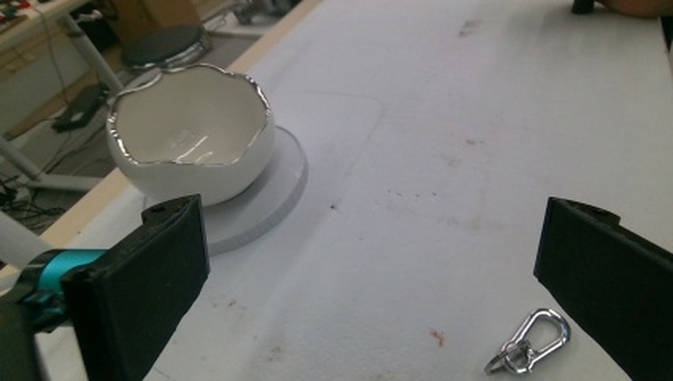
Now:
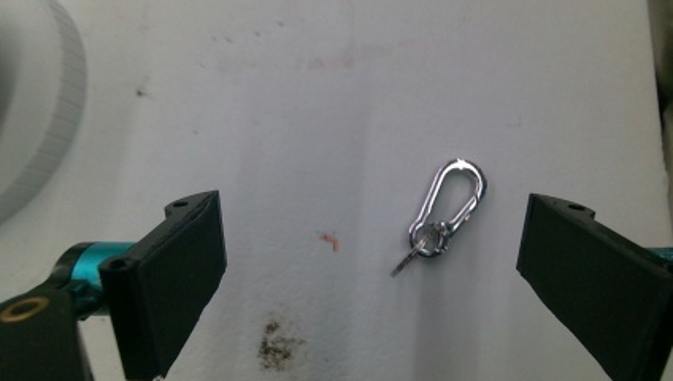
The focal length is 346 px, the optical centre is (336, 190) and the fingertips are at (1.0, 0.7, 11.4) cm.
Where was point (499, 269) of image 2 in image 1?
out of view
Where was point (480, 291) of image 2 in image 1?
out of view
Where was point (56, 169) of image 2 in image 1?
[265, 233]
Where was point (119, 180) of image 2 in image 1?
[301, 252]
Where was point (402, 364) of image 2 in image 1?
out of view
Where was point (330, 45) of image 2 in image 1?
[465, 214]
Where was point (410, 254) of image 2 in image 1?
[501, 367]
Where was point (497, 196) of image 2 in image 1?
[580, 346]
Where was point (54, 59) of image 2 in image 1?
[295, 175]
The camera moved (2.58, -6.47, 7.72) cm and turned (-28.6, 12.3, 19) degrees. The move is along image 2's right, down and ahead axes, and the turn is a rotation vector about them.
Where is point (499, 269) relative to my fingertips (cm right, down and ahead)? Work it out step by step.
In image 1: out of view, so can't triangulate
Estimated depth ~ 15.3 cm
Right of the camera = (x - centre x) * depth / focal length = (499 - 336) * 15.3 / 346 = 7.2 cm
Down from the camera = (y - centre y) * depth / focal length = (269 - 190) * 15.3 / 346 = 3.5 cm
Offset = (right, down, depth) - fingertips = (7.2, 3.5, 15.3) - (1.0, 0.7, 11.4) = (6.2, 2.8, 3.9) cm
Between the fingers? no
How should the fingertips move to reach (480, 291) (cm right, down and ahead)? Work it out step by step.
In image 1: out of view, so can't triangulate
Estimated depth ~ 15.3 cm
Right of the camera = (x - centre x) * depth / focal length = (480 - 336) * 15.3 / 346 = 6.4 cm
Down from the camera = (y - centre y) * depth / focal length = (291 - 190) * 15.3 / 346 = 4.5 cm
Offset = (right, down, depth) - fingertips = (6.4, 4.5, 15.3) - (1.0, 0.7, 11.4) = (5.4, 3.8, 3.9) cm
Between the fingers? no
